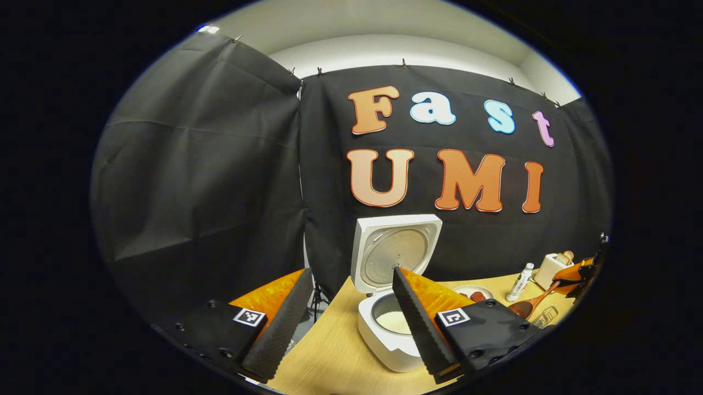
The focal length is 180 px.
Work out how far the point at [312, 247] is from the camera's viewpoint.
Around 96 cm.
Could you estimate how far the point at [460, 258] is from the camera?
Around 69 cm.
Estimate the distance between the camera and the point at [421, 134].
Around 74 cm.
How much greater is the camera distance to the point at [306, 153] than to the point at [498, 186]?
Around 31 cm.
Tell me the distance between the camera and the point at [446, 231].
Around 72 cm.
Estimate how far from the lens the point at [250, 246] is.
Around 61 cm.
